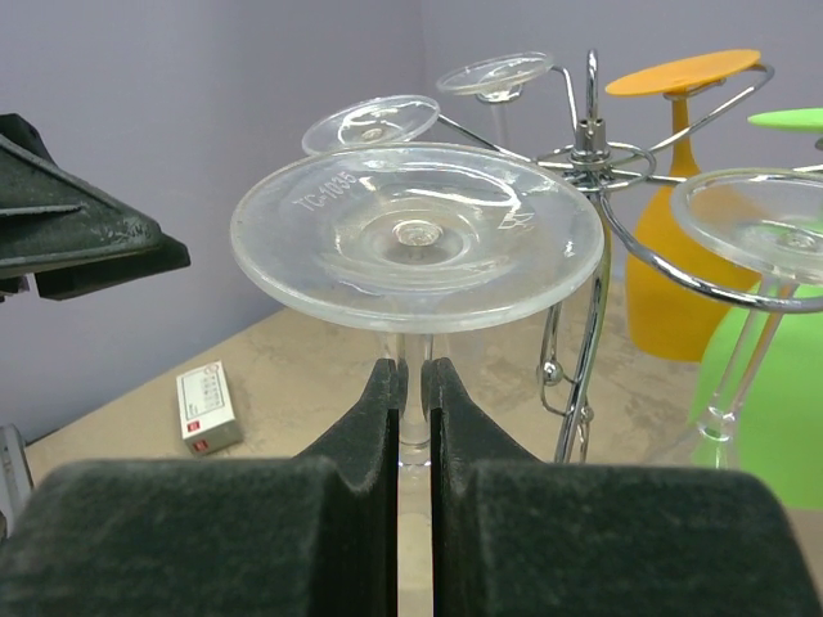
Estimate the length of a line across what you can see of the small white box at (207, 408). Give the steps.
Physical size ≈ 5.6 cm
Edge pixels: (180, 416), (231, 402)
Size in pixels = √((231 − 180)² + (416 − 402)²) = 53 px
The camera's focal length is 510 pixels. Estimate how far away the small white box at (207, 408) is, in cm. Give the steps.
Distance = focal length × physical size ÷ size in pixels = 510 × 5.6 ÷ 53 = 53.9 cm
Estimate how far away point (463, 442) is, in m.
0.086
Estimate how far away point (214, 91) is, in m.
0.634
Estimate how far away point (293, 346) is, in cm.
68.6
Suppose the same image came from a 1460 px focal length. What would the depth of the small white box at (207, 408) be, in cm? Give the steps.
Distance = focal length × physical size ÷ size in pixels = 1460 × 5.6 ÷ 53 = 154.3 cm
